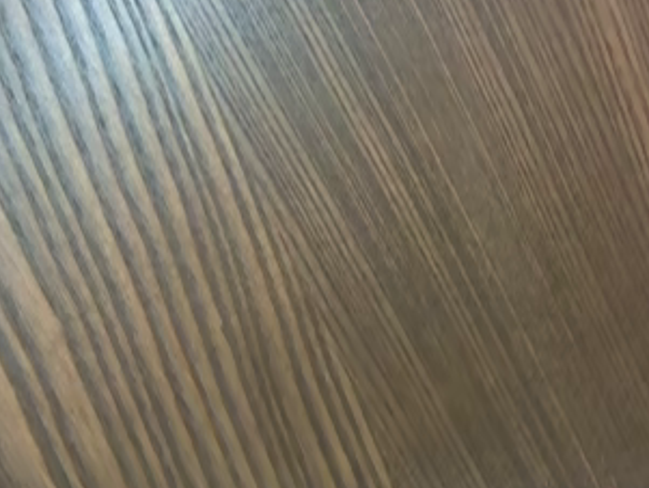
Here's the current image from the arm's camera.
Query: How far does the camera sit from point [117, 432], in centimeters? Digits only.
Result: 20.5
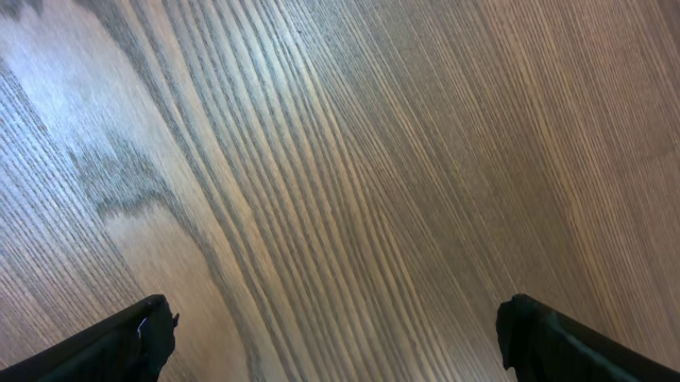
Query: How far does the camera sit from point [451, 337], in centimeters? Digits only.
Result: 23.6
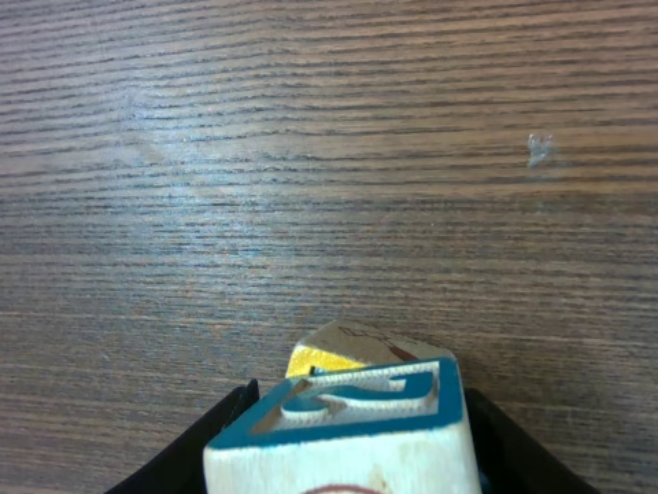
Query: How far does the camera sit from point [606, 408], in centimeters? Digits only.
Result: 9.2
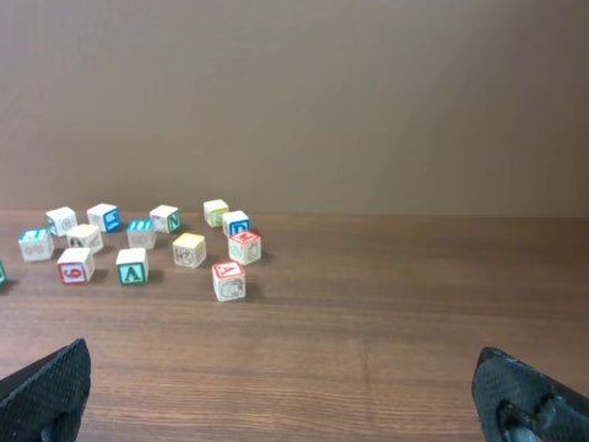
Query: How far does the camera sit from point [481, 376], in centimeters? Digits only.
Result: 9.2
